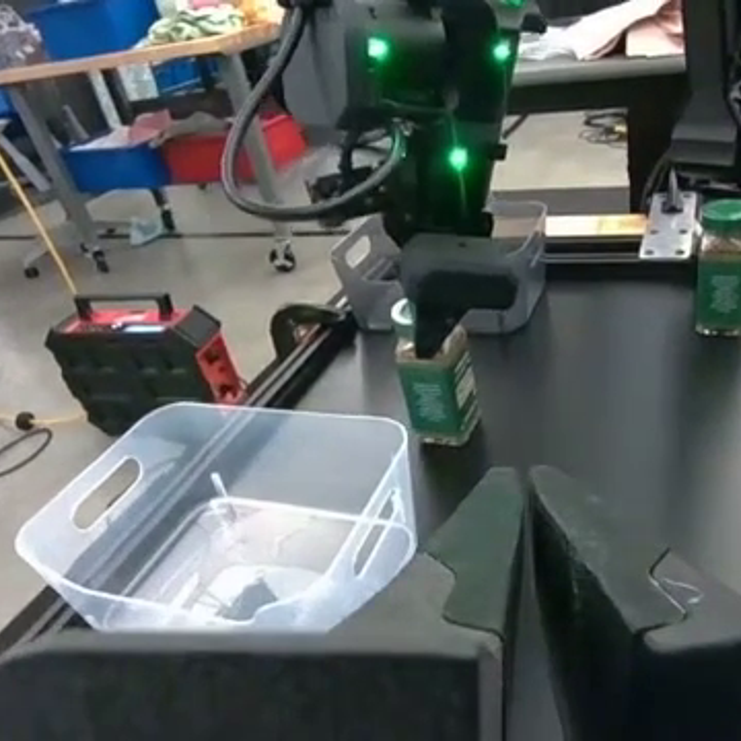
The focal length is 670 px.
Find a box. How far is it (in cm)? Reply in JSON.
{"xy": [231, 525], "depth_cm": 46.4}
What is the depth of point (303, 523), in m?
0.455
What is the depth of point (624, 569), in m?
0.070
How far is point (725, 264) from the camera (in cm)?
53.4
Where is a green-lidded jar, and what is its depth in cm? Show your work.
Position in the image: (725, 268)
Edges: (723, 334), (730, 200)
Size in pixels = √((730 - 723)² + (334 - 200)²) = 134 px
Physical size ≈ 11.0 cm
Depth = focal length · physical size / size in pixels = 670 · 11.0 / 134 = 55.0 cm
